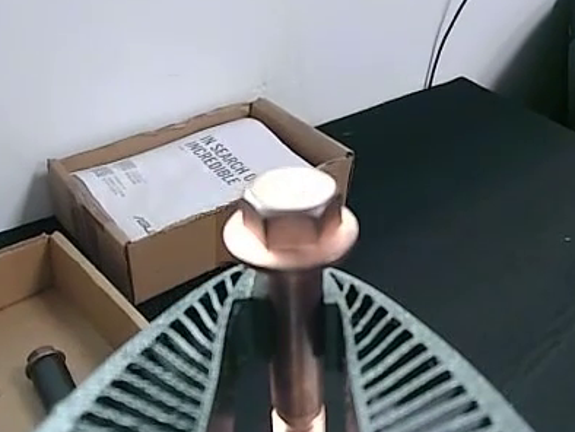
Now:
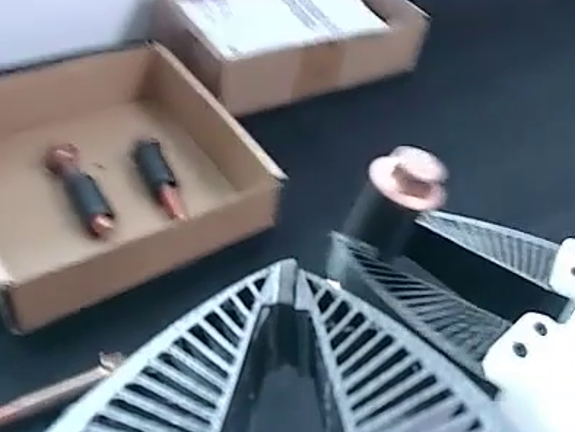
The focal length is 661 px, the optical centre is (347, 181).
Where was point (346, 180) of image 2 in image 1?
[282, 355]
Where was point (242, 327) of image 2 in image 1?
on the gripper
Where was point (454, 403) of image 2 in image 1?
on the gripper
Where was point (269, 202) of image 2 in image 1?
hidden
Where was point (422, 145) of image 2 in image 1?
hidden
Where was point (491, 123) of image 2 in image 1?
[435, 256]
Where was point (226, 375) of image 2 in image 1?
on the gripper
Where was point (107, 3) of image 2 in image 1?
[1, 185]
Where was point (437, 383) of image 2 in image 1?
on the gripper
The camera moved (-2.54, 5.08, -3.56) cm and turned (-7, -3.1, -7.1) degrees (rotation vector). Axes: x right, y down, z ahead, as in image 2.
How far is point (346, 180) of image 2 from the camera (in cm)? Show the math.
Same point in image 1: (282, 355)
Lens distortion: small
With the camera's turn undone = (282, 355) rotated by (7, 3.1, 7.1) degrees = (304, 264)
Parallax in y = 264 - 180 = 84 px
Pixels from centre = 264 - 181 = 83 px
Depth = (focal length · move down - pixels from centre · move ahead) / parallax = (661 · 5.08 - 83 · (-3.56)) / 84 = (3357.88 - (-295.48)) / 84 = 3653.36 / 84 = 43.5 cm
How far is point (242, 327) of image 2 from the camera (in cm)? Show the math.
Same point in image 1: it moves with the camera, so can't triangulate
Estimated depth ≈ 11.0 cm
